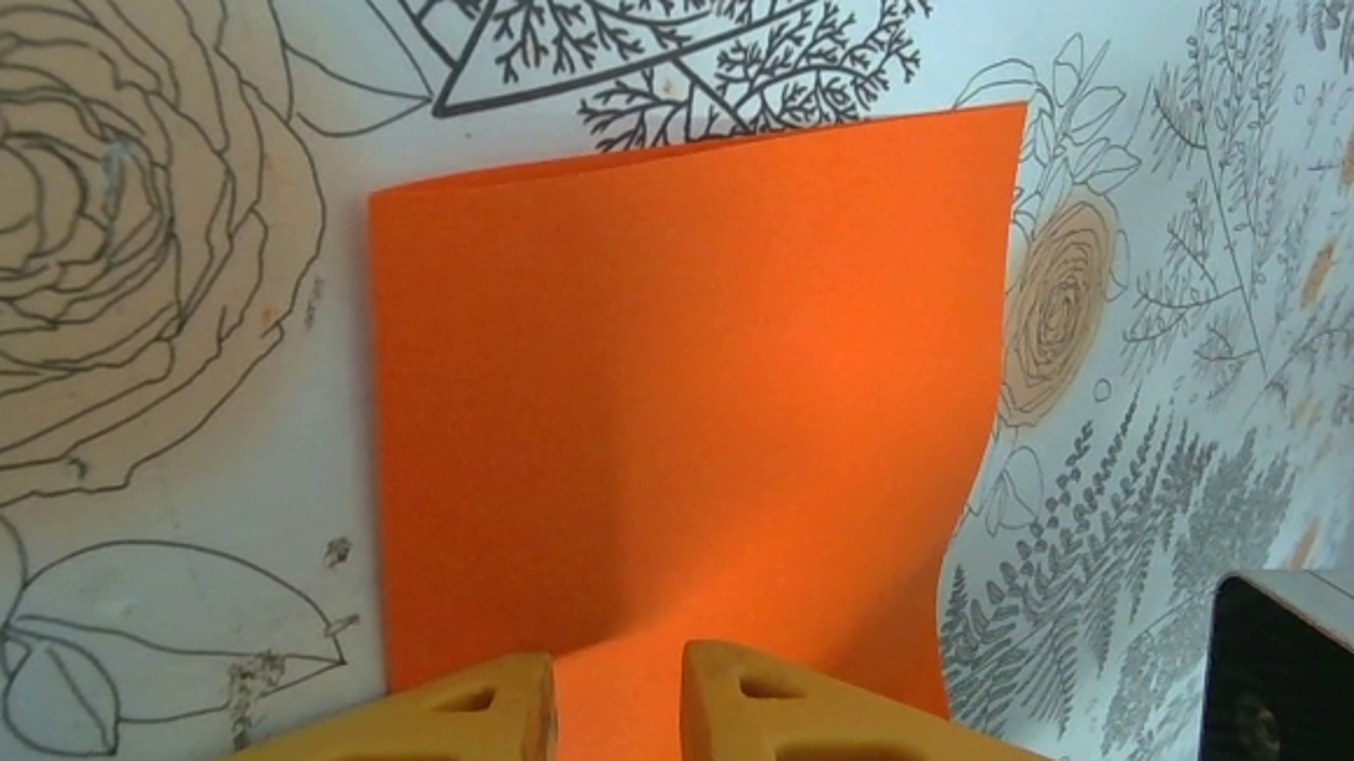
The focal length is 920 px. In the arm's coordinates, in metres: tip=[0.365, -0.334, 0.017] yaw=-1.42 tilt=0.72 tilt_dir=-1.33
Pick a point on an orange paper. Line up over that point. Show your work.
Orange paper: pixel (692, 376)
Where the gripper would land: (589, 669)
Error right in the picture: about 0.014 m
Error up in the picture: about 0.030 m
Picture right, in the arm's axes = (cos(yaw), sin(yaw)) = (cos(-1.42), sin(-1.42)) = (0.150, -0.989)
Picture up, in the arm's axes = (-sin(yaw), cos(yaw)) = (0.989, 0.150)
Move = error right * picture right + error up * picture up = 0.014 * (0.150, -0.989) + 0.030 * (0.989, 0.150) = (0.032, -0.009) m
New position = tip + move = (0.365, -0.334) + (0.032, -0.009) = (0.397, -0.343) m
Distance to move = sqrt(0.032^2 + (-0.009)^2) = 0.033 m
Already lined up (within 0.02 m)? 0.033 >= 0.02, so no
